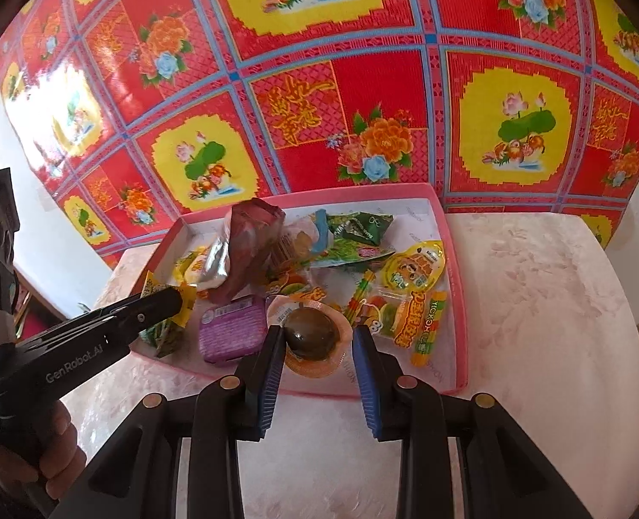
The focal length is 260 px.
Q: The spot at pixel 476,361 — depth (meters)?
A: around 0.132 metres
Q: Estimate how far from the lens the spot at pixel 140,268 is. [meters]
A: around 0.297 metres
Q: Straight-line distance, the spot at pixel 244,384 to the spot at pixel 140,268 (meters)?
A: around 0.313 metres
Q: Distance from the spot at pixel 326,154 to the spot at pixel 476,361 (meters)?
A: around 0.193 metres
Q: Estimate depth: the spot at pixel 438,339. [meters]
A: around 0.141 metres
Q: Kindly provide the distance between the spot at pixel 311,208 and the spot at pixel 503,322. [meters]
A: around 0.193 metres
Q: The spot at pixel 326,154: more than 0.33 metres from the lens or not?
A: no
